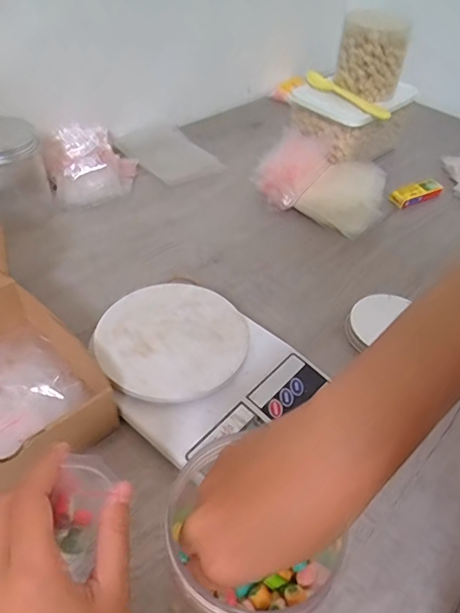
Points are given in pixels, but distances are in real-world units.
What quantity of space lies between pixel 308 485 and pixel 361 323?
29.5 cm

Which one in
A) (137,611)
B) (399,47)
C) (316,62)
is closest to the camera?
(137,611)

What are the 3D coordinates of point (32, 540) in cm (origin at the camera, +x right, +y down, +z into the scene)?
(-8.9, 10.5, 21.8)

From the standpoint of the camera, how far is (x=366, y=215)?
2.030 ft

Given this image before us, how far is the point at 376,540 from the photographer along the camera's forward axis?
1.140ft

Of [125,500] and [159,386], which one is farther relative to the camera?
[159,386]

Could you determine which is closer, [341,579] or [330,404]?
[330,404]

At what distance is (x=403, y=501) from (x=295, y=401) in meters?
0.113

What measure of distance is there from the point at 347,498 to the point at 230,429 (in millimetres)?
189

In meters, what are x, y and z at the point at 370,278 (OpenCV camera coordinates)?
(0.169, -0.034, 0.566)

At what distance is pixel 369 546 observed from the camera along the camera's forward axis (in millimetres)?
344

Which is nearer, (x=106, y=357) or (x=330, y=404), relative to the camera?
(x=330, y=404)

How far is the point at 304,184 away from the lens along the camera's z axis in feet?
2.087

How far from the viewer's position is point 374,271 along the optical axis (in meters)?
0.574

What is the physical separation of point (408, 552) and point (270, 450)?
0.679 feet

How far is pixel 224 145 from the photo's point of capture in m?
0.805

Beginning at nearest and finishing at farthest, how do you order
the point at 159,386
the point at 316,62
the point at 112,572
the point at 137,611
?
the point at 112,572, the point at 137,611, the point at 159,386, the point at 316,62

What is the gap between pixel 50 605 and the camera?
0.209 meters

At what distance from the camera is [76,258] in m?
0.554

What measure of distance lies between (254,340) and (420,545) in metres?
0.212

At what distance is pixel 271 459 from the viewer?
211 mm

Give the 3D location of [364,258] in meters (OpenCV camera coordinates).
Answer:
(0.167, -0.059, 0.586)

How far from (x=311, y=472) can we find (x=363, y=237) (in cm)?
45.3
